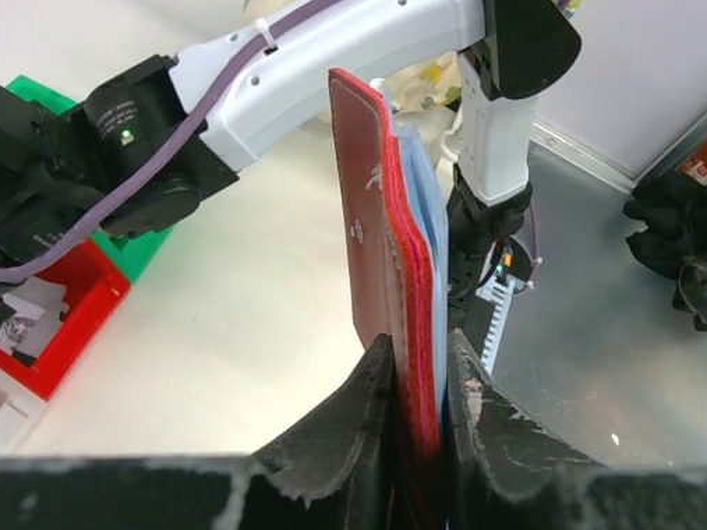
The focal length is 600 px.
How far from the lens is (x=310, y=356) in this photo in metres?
0.613

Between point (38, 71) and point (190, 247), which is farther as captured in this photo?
point (38, 71)

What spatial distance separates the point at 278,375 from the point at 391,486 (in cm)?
50.0

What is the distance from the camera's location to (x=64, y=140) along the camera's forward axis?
341mm

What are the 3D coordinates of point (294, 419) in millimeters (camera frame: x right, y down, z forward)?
(-53, 145, 577)

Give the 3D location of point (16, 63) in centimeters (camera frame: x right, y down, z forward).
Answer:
(-35.6, -21.5, 68.8)

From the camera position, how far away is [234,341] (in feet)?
1.963

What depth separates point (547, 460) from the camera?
0.232 ft

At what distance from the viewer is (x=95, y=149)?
0.357 meters

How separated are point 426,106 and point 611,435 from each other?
47.8 centimetres

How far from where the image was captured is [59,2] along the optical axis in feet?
2.465

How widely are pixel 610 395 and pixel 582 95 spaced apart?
1.462 feet

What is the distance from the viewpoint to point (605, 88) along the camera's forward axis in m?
0.843

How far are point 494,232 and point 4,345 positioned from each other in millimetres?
464

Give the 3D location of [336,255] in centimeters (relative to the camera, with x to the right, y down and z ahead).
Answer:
(-1.7, -1.0, 68.3)

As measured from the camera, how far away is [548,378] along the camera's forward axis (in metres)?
0.683

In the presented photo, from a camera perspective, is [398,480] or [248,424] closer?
[398,480]

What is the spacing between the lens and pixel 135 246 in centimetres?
57.5

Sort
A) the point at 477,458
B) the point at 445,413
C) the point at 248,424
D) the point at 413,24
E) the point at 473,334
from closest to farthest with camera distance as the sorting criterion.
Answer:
the point at 477,458 → the point at 445,413 → the point at 413,24 → the point at 248,424 → the point at 473,334

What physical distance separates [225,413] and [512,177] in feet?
1.145

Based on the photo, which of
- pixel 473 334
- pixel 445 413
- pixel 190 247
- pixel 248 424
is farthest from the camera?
pixel 473 334

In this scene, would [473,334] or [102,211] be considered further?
[473,334]

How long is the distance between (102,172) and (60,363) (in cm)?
22.2
